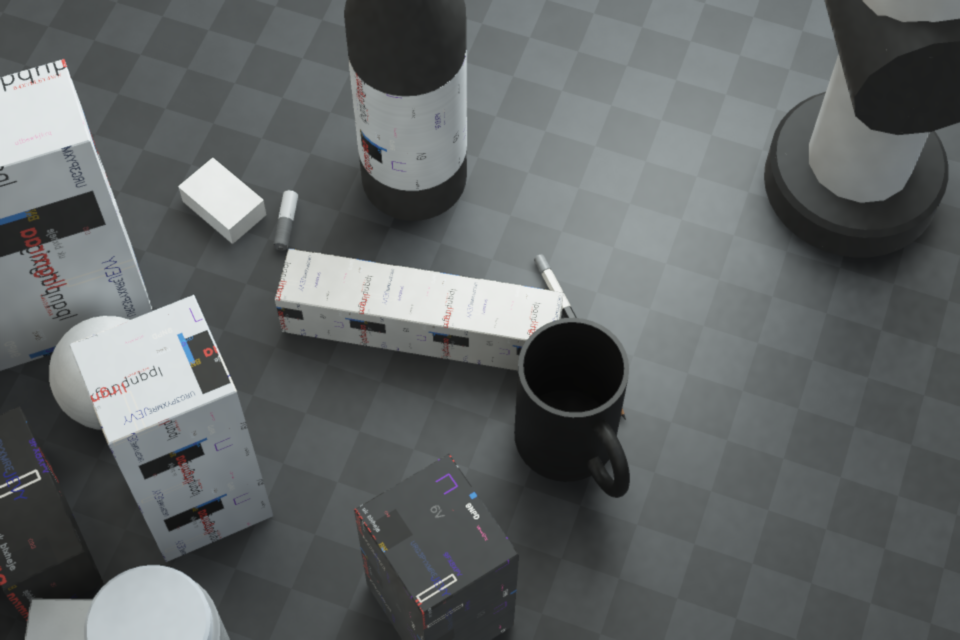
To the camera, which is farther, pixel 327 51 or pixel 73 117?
pixel 327 51

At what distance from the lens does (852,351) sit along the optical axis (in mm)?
1110

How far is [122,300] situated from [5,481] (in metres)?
0.149

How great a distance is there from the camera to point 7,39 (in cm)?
123.1

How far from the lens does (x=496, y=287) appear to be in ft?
3.537

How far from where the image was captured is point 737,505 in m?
1.057

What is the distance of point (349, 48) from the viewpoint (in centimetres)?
102.1

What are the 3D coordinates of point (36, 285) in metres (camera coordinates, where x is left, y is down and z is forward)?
(0.280, -0.022, 1.028)

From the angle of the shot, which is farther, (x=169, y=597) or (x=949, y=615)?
(x=949, y=615)

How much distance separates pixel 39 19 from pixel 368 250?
1.076 feet

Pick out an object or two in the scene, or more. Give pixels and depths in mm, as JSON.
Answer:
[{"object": "box", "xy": [410, 309], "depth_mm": 1070}, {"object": "block", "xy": [222, 200], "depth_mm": 1141}]

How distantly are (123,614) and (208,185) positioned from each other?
35.6 cm

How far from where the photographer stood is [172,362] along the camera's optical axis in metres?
0.894

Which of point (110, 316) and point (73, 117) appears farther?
point (110, 316)

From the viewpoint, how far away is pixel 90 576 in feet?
3.313

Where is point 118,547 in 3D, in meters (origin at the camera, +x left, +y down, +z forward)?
(0.232, 0.146, 1.041)

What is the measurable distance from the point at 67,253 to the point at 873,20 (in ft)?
1.679

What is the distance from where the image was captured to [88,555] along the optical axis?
3.286 feet
